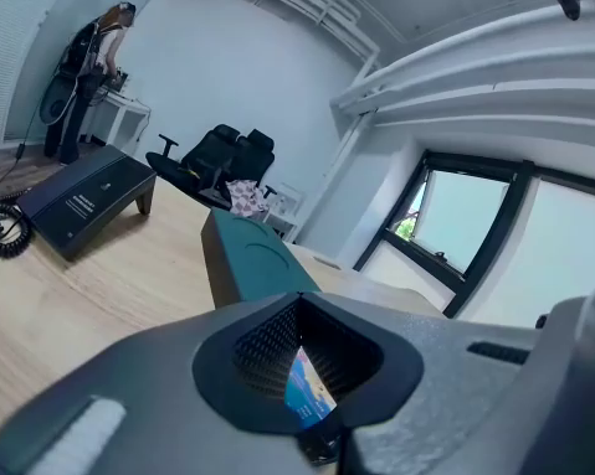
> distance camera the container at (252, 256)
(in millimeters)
304
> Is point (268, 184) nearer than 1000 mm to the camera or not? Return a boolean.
False
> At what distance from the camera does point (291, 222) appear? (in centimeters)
223.4
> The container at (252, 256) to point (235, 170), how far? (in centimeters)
200.3
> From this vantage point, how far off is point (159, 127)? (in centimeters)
174.4
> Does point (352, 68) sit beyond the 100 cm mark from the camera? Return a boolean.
True
